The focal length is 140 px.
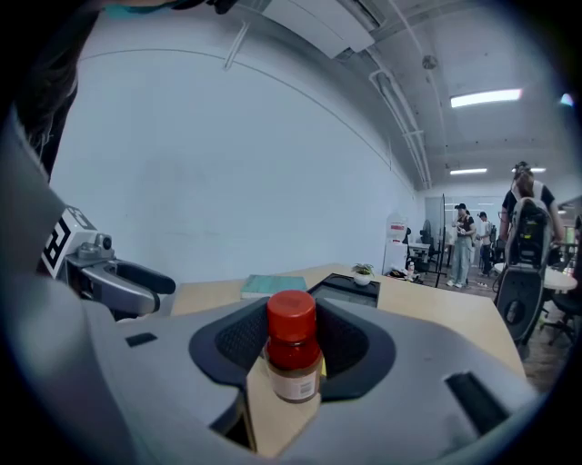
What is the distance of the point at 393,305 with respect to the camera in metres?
0.409

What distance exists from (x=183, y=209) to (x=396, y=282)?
3.726 feet

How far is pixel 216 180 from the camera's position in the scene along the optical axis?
60.4 centimetres

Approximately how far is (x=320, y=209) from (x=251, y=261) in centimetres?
61.6

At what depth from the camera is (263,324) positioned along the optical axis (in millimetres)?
85

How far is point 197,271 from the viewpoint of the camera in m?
0.566

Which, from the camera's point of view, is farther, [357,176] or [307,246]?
[357,176]

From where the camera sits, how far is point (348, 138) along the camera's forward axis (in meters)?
1.253

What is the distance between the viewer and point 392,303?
0.422m

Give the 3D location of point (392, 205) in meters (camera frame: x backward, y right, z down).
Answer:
(-2.053, 1.761, -0.423)

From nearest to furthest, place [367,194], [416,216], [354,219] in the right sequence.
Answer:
[354,219] → [367,194] → [416,216]

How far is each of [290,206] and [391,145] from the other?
2960mm

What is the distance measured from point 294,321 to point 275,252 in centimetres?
73.5

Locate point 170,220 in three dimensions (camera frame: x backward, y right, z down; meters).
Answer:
(-0.494, -0.537, -0.043)

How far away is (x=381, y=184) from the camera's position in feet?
5.740

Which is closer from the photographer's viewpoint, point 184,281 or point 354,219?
point 184,281

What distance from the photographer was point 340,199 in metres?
1.150
